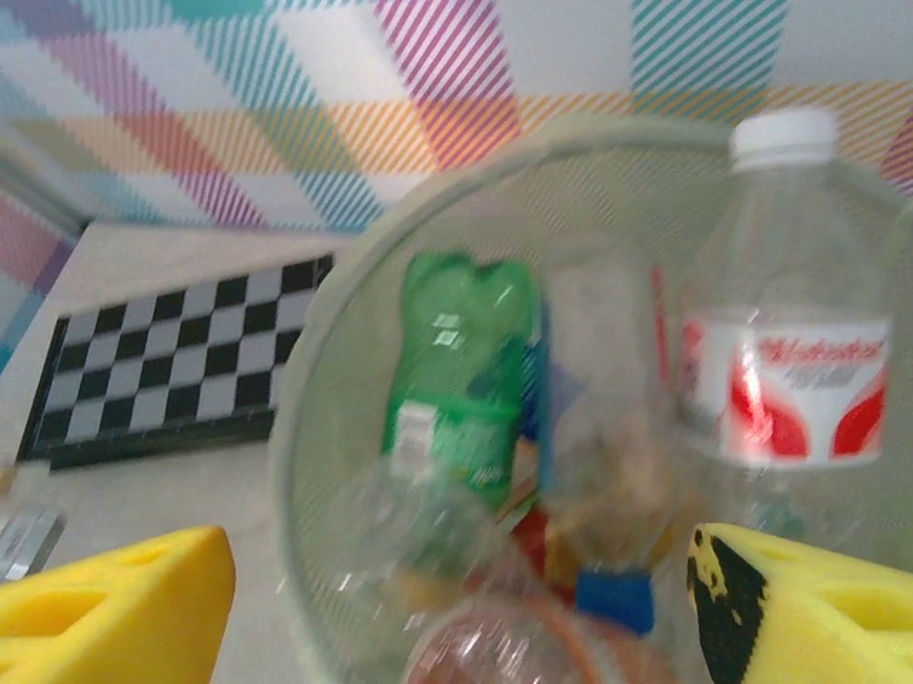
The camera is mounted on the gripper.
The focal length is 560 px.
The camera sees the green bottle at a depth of 0.24 m.
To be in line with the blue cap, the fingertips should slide 0.06 m right.
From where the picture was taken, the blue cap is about 0.20 m away.
